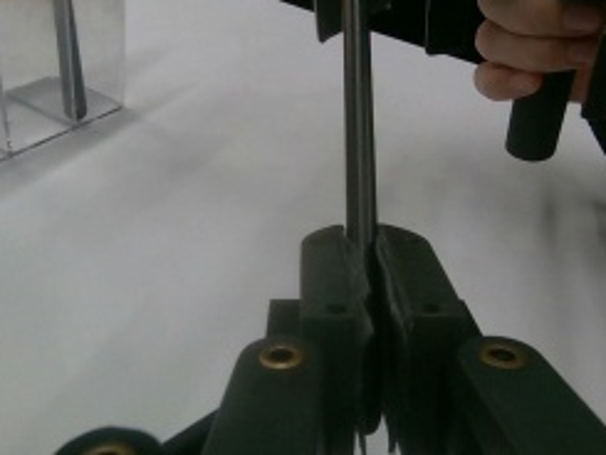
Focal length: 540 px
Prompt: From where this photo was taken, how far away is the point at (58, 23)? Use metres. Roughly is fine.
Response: 0.26

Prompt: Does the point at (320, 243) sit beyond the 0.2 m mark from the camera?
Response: no

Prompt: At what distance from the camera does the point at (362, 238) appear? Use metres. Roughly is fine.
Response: 0.11

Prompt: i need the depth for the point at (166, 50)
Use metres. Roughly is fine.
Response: 0.40

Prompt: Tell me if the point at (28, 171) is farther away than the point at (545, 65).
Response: yes

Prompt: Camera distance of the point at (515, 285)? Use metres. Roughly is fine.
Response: 0.27

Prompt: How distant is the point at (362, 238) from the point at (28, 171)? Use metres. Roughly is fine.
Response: 0.21

